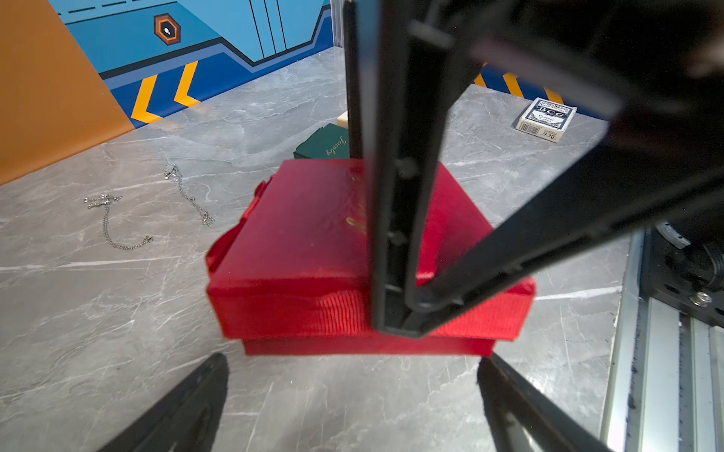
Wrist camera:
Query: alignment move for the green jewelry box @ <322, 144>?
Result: 44 mm to the left, 18 mm up
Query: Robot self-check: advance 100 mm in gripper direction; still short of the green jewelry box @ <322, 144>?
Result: yes
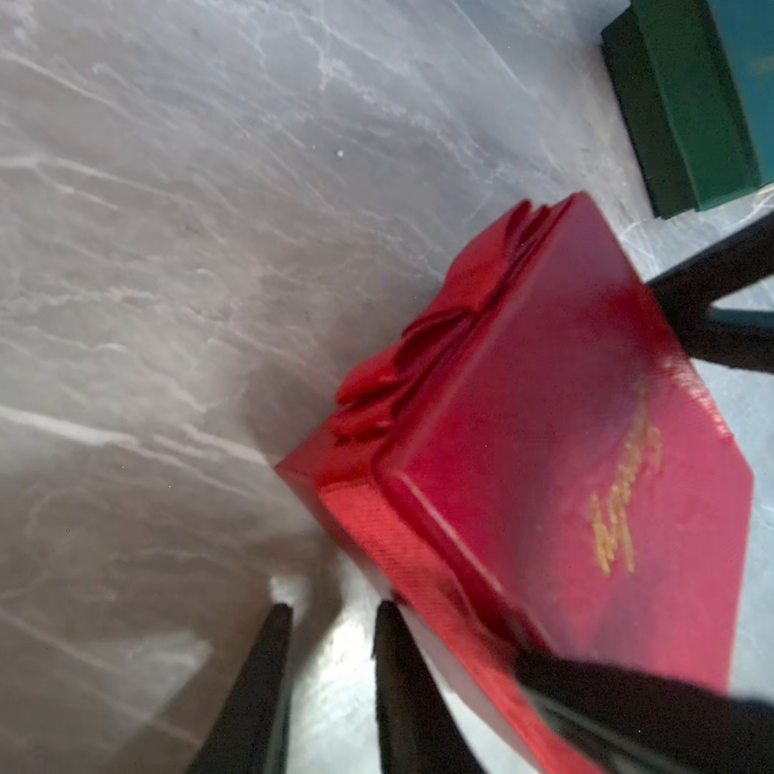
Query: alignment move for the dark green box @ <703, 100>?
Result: 139 mm to the right, 102 mm up
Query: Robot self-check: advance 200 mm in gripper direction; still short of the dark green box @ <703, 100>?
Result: no
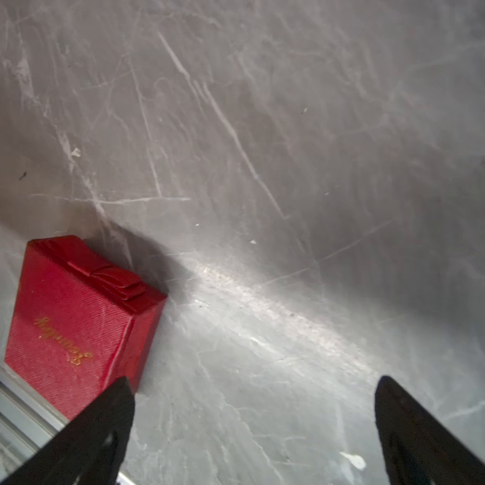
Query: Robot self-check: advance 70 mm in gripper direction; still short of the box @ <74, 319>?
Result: no
